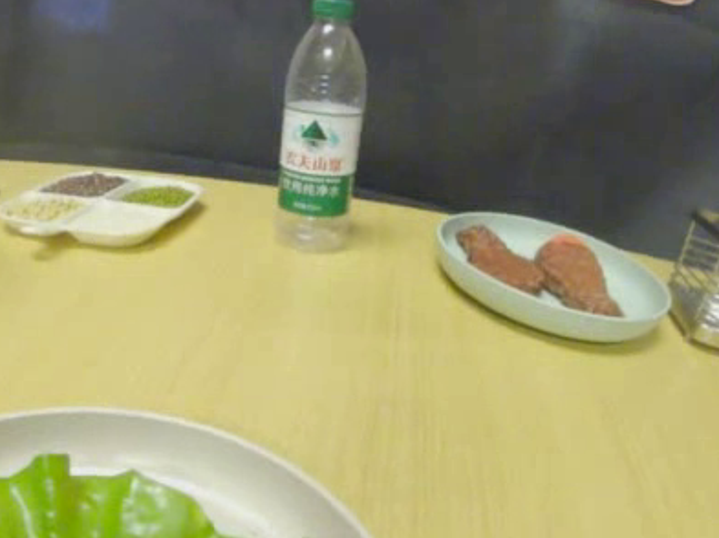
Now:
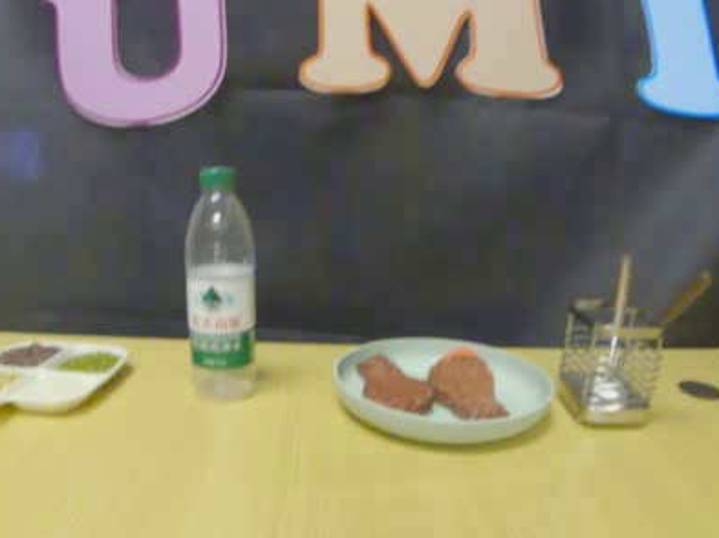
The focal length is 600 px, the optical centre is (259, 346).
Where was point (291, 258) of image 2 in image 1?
[391, 114]
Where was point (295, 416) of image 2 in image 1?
[391, 278]
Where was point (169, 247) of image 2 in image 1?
[256, 90]
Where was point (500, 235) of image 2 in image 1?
[612, 130]
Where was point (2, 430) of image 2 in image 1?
[54, 264]
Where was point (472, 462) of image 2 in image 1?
[584, 360]
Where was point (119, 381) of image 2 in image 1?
[192, 218]
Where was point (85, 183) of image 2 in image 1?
[167, 22]
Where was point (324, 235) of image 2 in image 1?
[426, 100]
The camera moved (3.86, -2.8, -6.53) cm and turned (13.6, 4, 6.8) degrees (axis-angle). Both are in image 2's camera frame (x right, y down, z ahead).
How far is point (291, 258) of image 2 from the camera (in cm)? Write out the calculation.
Match in image 1: (391, 114)
Lens distortion: too large to triangulate
Depth: about 88.1 cm
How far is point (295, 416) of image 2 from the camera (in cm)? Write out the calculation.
Match in image 1: (391, 278)
Lens distortion: too large to triangulate
Depth: about 55.1 cm
